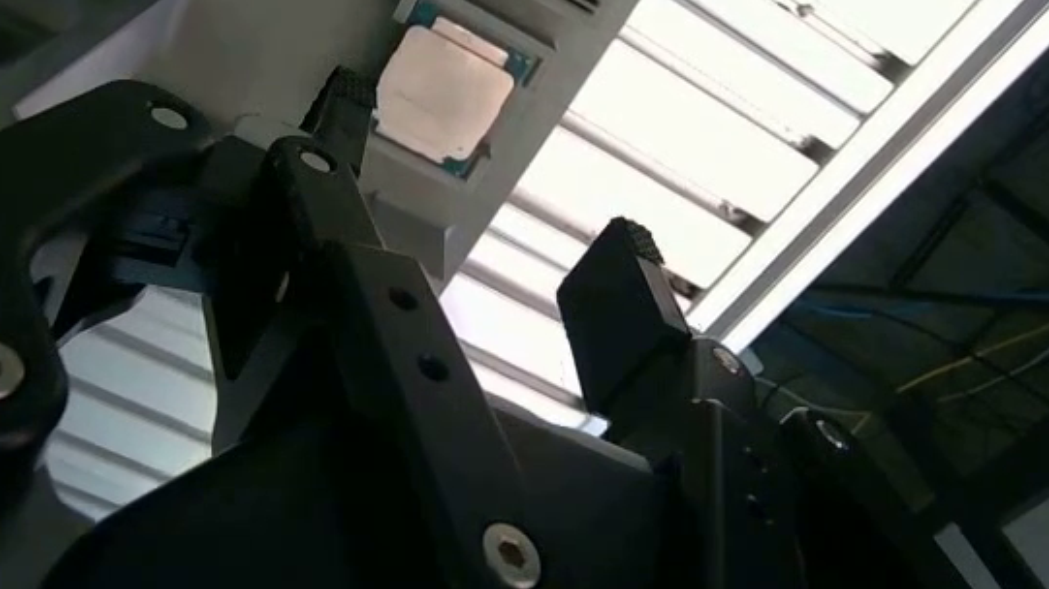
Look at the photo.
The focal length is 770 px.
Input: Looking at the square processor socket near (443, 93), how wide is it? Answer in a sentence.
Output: I'd estimate 4.3 centimeters.
